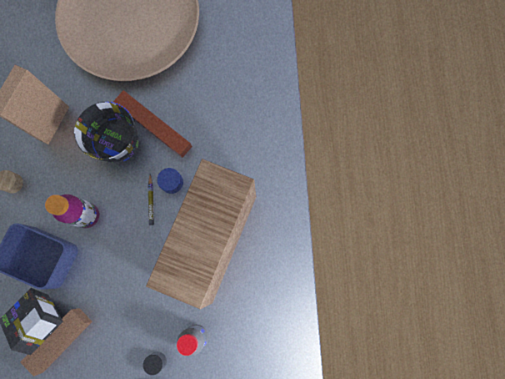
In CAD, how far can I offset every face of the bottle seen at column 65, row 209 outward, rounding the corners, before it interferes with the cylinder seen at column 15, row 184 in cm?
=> 10.8
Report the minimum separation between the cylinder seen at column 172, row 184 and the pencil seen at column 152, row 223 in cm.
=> 1.2
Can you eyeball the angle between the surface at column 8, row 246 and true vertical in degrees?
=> 0
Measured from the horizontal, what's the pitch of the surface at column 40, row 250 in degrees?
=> 0
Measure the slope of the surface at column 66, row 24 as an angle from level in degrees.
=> 27
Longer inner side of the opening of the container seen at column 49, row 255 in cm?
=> 9.8
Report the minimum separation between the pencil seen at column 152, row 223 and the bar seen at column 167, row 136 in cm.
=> 5.8
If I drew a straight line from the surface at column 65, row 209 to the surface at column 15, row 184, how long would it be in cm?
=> 17.2
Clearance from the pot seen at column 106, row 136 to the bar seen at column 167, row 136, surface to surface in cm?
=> 0.6
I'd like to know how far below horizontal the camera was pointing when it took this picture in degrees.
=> 78
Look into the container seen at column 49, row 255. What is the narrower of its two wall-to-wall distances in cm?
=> 7.8
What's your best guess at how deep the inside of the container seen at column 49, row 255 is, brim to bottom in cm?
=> 4.8
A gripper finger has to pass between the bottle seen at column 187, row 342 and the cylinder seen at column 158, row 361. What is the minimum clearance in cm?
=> 3.9
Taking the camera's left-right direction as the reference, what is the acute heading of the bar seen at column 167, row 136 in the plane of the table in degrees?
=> 39
